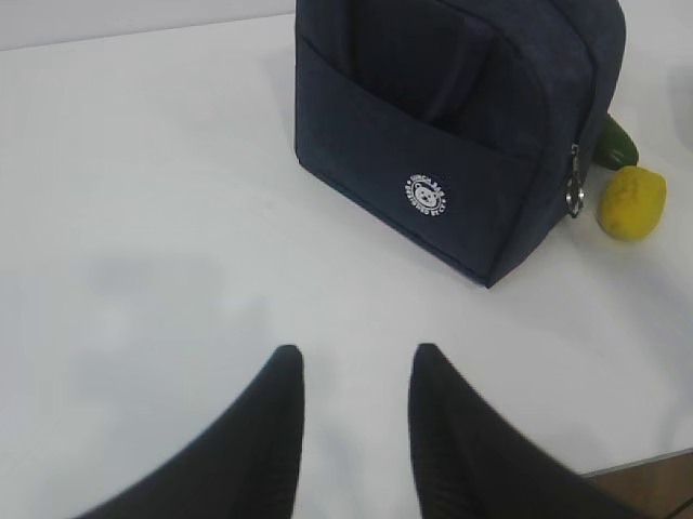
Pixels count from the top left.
point <205, 200> or the bag at <466, 119> in front	The bag at <466, 119>.
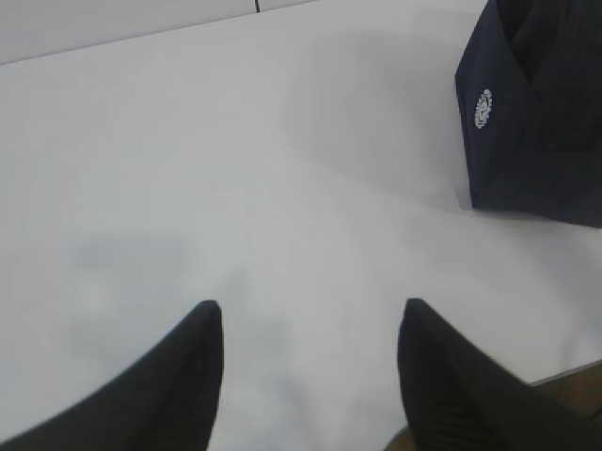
point <435, 216> or the lunch bag at <541, 122> in front	The lunch bag at <541, 122>.
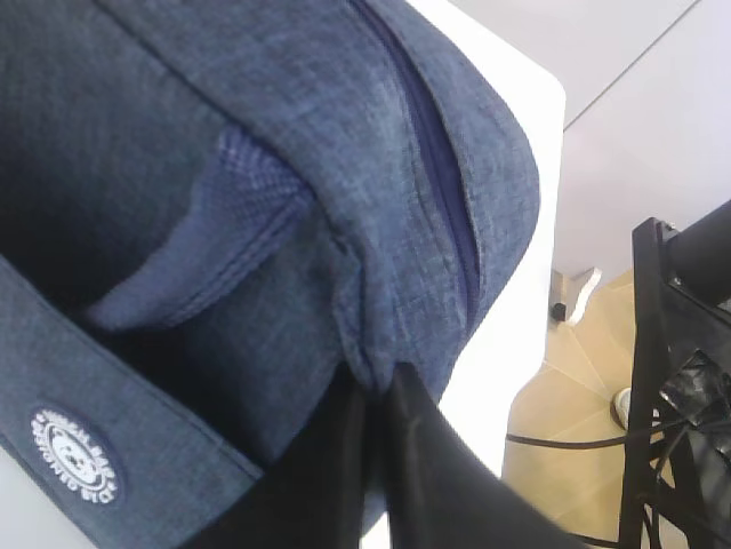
the black stand at <674, 379> or the fabric at <371, 371> in front	The fabric.
